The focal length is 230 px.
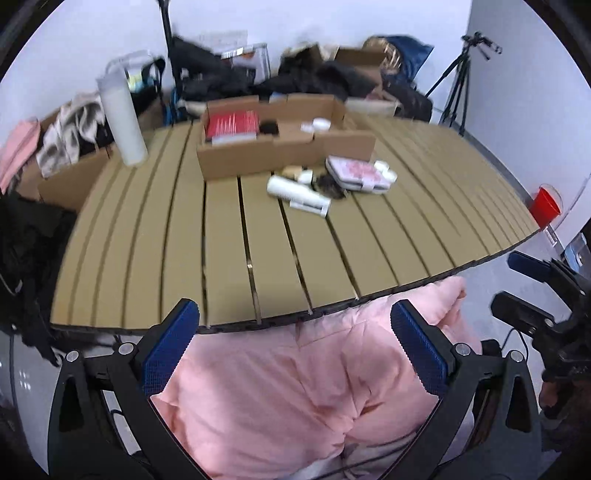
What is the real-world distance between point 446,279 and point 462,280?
0.109ft

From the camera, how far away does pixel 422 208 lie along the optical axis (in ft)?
1.167

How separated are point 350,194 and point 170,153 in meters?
0.380

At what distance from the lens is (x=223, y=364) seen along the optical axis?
7.83 inches

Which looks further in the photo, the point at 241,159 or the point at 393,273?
the point at 241,159

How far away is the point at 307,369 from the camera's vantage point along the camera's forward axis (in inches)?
7.64

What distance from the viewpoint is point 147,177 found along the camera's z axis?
368 mm

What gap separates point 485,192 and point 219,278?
0.626 meters

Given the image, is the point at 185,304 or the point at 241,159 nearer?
the point at 185,304

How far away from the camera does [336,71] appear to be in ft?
1.730

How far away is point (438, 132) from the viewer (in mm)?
609

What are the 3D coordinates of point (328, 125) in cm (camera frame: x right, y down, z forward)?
(7.9, -25.1, 47.4)

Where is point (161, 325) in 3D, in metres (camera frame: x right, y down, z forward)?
(-0.054, 0.036, 0.076)

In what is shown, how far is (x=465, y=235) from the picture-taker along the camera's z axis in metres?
0.325

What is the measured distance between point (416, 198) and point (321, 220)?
0.198m

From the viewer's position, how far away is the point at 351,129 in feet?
1.455

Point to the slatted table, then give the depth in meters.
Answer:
(222, 250), 0.281 meters

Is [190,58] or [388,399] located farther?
[190,58]
